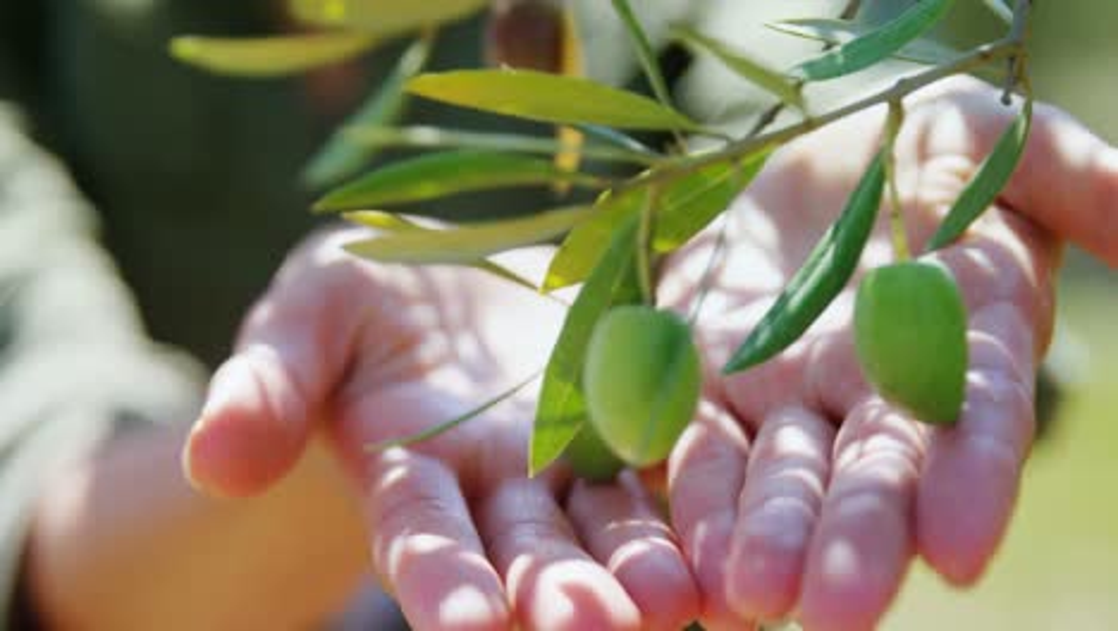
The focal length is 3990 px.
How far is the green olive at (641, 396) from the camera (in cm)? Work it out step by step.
Opposite edges: (641, 305), (641, 467)
Physical size: about 2.6 cm
Size in the image = 467 - 305 = 162 px
Distance from the camera = focal length * physical size / size in the image = 3990 * 2.6 / 162 = 64.0 cm
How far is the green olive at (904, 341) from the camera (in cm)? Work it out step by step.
Opposite edges: (923, 257), (923, 422)
Physical size: about 2.7 cm
Size in the image = 422 - 257 = 165 px
Distance from the camera = focal length * physical size / size in the image = 3990 * 2.7 / 165 = 65.3 cm
